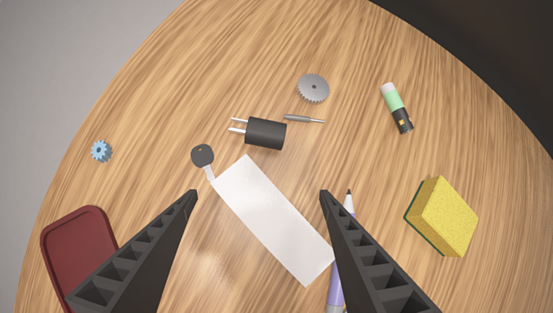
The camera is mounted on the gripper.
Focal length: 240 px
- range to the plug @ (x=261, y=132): 0.245 m
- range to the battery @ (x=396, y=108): 0.287 m
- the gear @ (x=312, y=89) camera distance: 0.286 m
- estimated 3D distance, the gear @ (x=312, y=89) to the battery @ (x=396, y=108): 0.115 m
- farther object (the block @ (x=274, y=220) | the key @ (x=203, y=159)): the key
